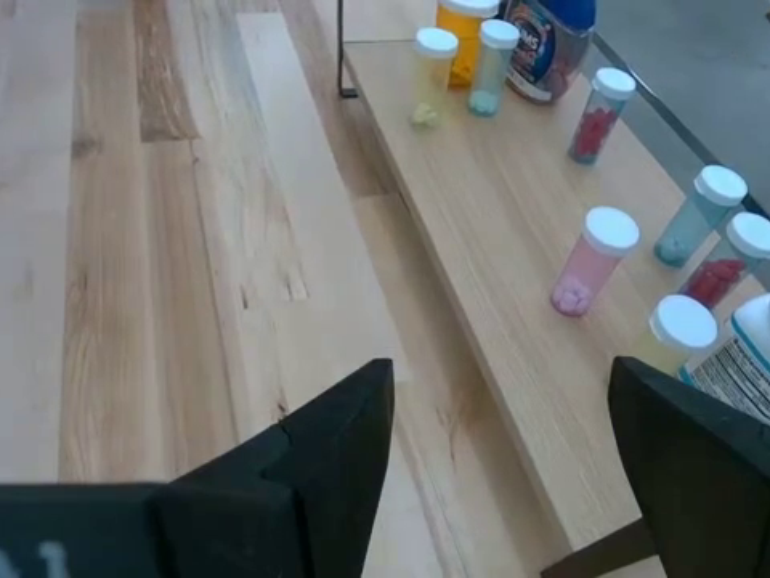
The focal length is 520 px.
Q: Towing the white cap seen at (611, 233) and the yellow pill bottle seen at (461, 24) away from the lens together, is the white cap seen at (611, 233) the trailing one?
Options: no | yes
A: yes
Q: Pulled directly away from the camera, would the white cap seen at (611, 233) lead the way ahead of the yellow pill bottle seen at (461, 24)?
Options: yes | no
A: no
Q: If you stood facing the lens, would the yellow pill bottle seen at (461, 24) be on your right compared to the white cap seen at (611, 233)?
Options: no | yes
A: yes
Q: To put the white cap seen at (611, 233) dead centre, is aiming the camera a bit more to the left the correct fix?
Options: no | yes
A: no
